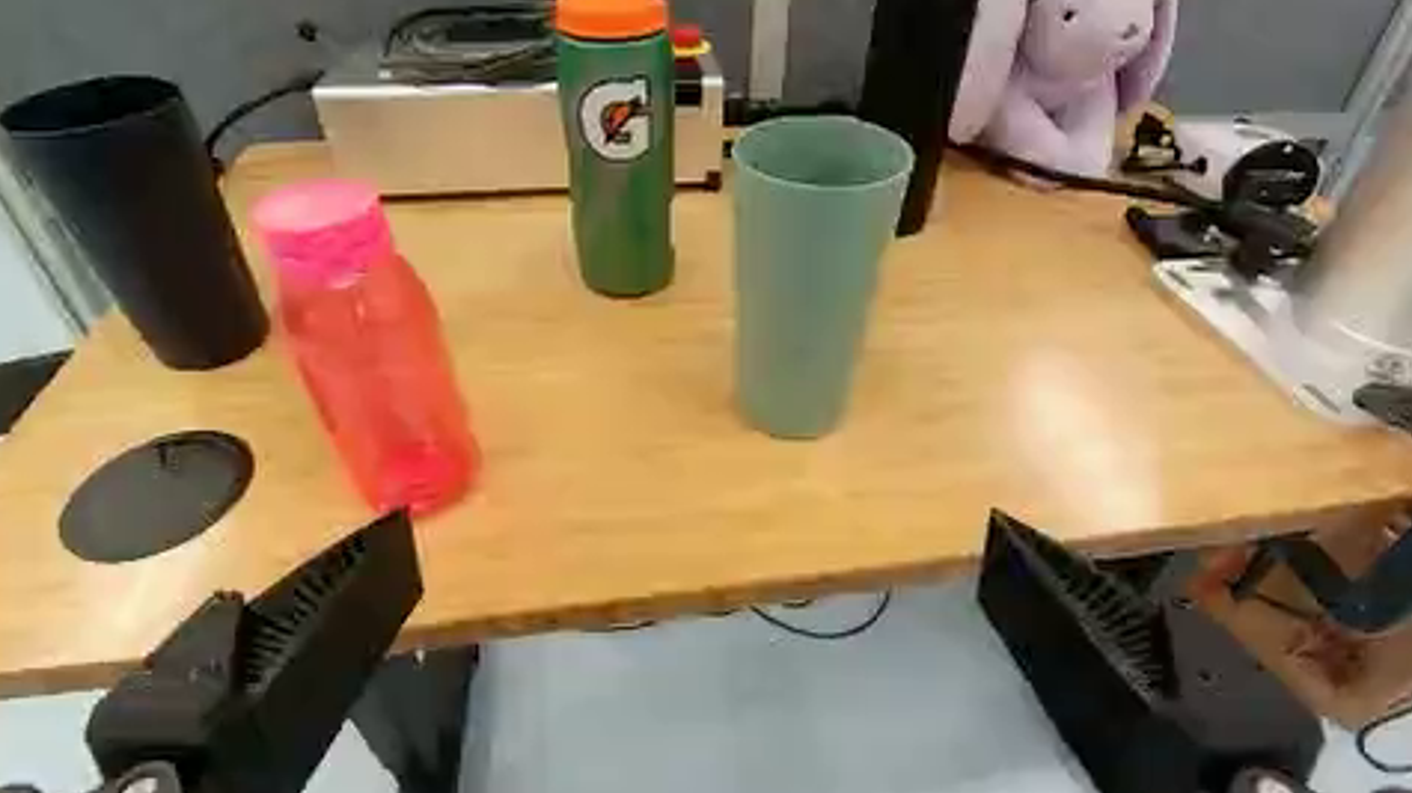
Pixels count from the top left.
Q: Looking at the picture, what's the actual width of the pink bottle, in centimetres? No need to be exact. Tell me briefly.
A: 6 centimeters
Q: What depth does the camera see the pink bottle at, in centimetres? No need to be exact. Tell me briefly.
A: About 30 centimeters.
Q: Length of the pink bottle (longest side), in centimetres? No need to be exact. Tell me briefly.
A: around 17 centimeters
